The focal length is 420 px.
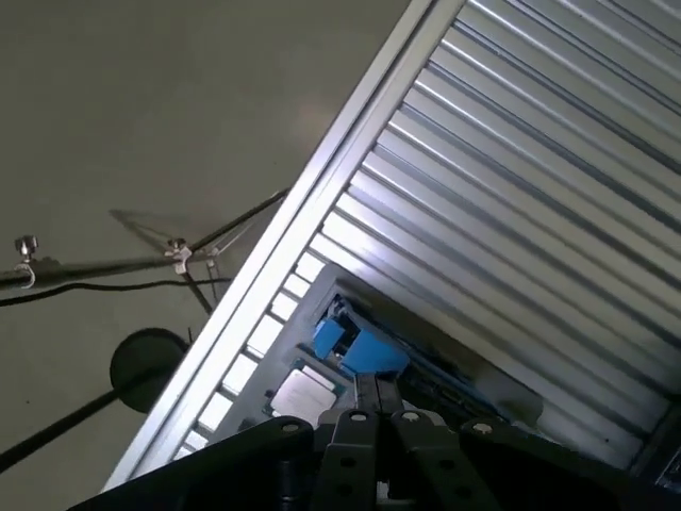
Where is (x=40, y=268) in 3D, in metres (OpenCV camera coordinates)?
(-0.315, 0.008, 0.440)

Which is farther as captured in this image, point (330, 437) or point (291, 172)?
point (291, 172)

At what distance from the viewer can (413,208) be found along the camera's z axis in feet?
1.140

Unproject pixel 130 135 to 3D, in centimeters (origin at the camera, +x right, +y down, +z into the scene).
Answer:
(-57.3, -34.4, 114.4)

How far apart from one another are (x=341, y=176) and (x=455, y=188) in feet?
0.312

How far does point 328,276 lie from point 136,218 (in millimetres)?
981

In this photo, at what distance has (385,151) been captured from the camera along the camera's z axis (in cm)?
34.9

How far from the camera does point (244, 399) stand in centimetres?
34.5

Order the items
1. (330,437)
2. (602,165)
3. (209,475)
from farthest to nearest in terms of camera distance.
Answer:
(602,165) > (330,437) > (209,475)

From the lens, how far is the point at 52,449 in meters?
1.174

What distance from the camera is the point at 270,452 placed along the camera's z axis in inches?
3.70

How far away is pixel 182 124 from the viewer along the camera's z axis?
3.746ft

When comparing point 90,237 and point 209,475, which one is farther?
point 90,237

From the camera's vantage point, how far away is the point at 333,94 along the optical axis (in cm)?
113.8

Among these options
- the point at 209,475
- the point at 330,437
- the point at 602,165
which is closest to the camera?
the point at 209,475

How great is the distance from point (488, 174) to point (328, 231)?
140 mm

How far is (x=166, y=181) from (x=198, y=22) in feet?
1.449

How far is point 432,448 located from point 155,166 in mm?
1211

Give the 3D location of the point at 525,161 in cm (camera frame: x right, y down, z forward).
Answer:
(15.2, -8.2, 34.4)

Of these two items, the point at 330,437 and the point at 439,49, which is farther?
the point at 439,49

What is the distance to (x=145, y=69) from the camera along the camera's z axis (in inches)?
44.95

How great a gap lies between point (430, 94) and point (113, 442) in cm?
126.3

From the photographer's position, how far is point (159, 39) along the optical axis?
1.140 meters
